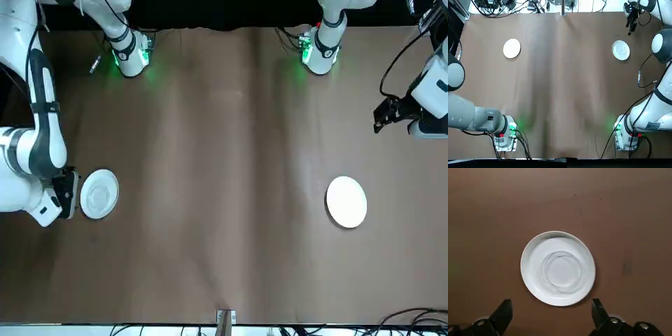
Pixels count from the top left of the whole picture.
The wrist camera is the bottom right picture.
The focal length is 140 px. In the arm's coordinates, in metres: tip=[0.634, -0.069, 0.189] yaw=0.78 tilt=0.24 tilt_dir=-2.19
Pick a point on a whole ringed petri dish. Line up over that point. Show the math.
Whole ringed petri dish: at (558, 268)
Spot straight below the gripper: (574, 264)
Offset right in the image ≈ -0.041 m
Offset up in the image ≈ -0.013 m
Image right, in the arm's axes = (cos(yaw), sin(yaw)) = (cos(0.78), sin(0.78)) = (0.711, 0.703)
Image up, in the arm's axes = (-sin(yaw), cos(yaw)) = (-0.703, 0.711)
Move = offset right * image right + offset up * image up = -0.041 * (0.711, 0.703) + (-0.013) * (-0.703, 0.711) = (-0.020, -0.038) m
Target = tip + move = (0.634, -0.069) + (-0.020, -0.038) = (0.614, -0.107) m
Distance to move = sqrt((-0.020)^2 + (-0.038)^2) = 0.043 m
Lined up before moving (within 0.02 m)? 0.043 >= 0.02, so no
